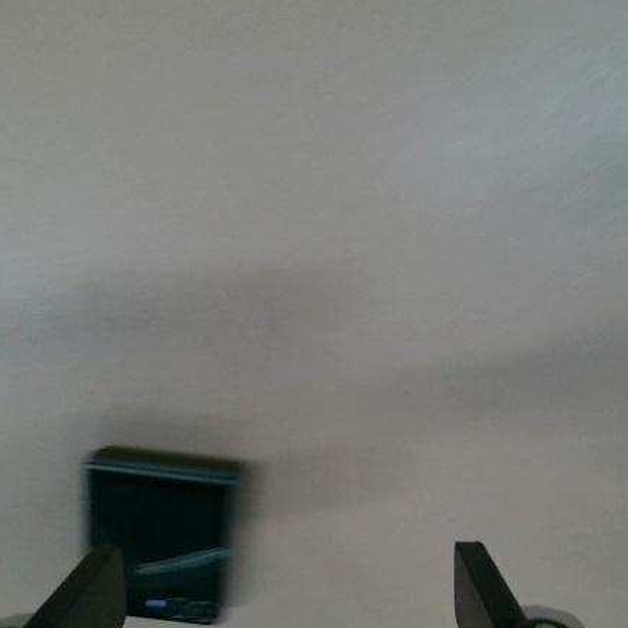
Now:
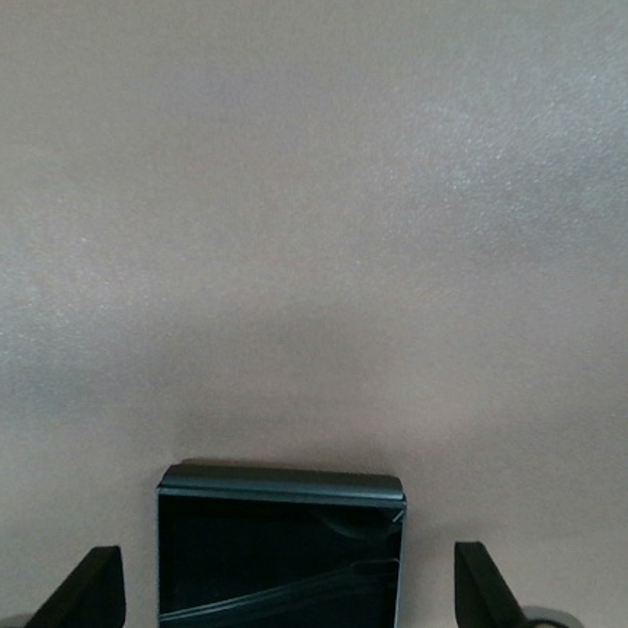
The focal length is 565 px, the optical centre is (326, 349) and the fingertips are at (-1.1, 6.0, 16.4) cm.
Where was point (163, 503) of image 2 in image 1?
[93, 476]
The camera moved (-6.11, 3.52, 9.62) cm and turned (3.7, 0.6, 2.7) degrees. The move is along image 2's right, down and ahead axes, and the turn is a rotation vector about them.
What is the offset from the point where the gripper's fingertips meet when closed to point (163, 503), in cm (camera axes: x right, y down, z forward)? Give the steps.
Match in image 1: (93, 476)
Lens distortion: small
With the camera's turn undone = (93, 476) rotated by (-3.7, -0.6, -2.7) degrees = (89, 527)
Disparity in x = 89 - 163 = -74 px
Pixels from centre = 89 - 326 = -237 px
Depth = (focal length · move right - pixels from centre · move ahead) / disparity = (565 · (-6.11) - (-237) · 9.62) / (-74) = (-3452.15 - (-2279.94)) / (-74) = -1172.21 / (-74) = 15.8 cm
Right of the camera = (x - centre x) · depth / focal length = (163 - 326) · 15.8 / 565 = -4.6 cm
Down from the camera = (y - centre y) · depth / focal length = (503 - 349) · 15.8 / 565 = 4.3 cm
Offset = (right, down, depth) - fingertips = (-4.6, 4.3, 15.8) - (-1.1, 6.0, 16.4) = (-3.5, -1.7, -0.6) cm
Between the fingers? maybe
